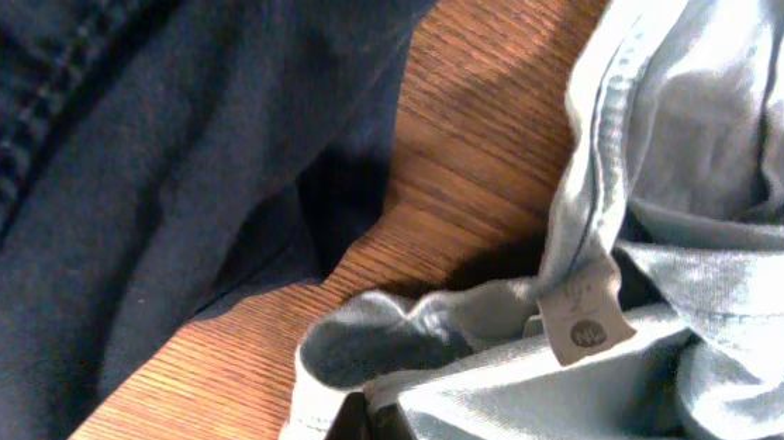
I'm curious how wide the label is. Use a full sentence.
The label is roughly 20 millimeters across.

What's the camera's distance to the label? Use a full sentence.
The camera is separated from the label by 115 millimeters.

